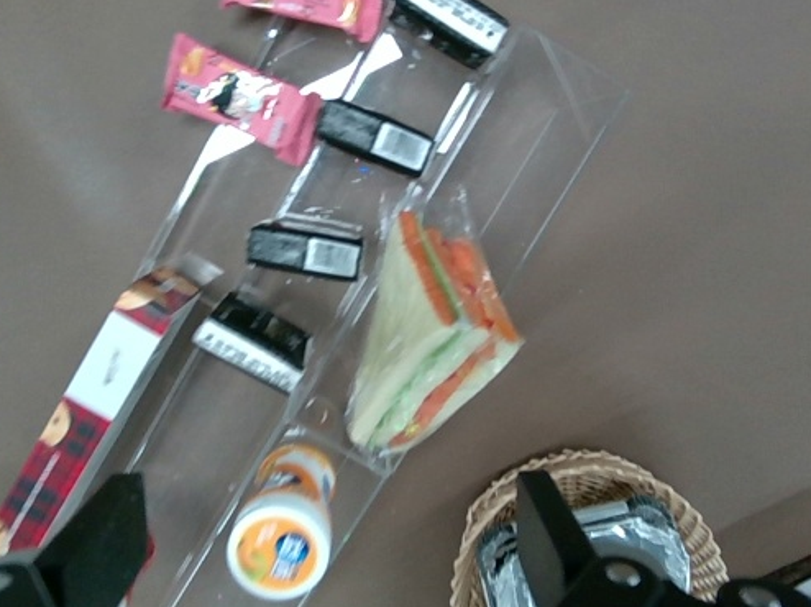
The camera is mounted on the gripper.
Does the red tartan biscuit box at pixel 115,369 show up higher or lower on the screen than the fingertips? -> In the photo, the red tartan biscuit box at pixel 115,369 appears higher than the fingertips.
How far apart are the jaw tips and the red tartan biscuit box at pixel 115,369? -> The fingertips are 34.6 cm from the red tartan biscuit box at pixel 115,369.
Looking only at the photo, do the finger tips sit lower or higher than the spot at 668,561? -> The finger tips are higher in the photo.
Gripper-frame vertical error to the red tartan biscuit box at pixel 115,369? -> The up/down move of the end effector in its own frame that lines it up with the red tartan biscuit box at pixel 115,369 is 6.3 cm down.
